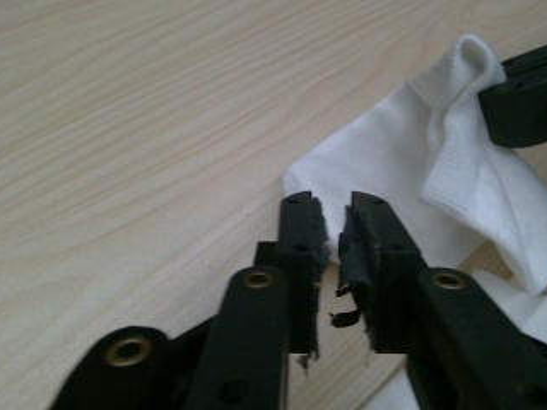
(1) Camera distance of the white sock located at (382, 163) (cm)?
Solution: 17.8
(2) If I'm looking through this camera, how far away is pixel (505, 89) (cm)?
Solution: 11.4
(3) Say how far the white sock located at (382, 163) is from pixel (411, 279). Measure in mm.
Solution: 110
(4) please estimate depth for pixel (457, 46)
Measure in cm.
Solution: 12.0
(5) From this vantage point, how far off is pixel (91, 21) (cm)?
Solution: 23.8
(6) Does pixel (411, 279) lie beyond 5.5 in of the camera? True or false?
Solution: False.
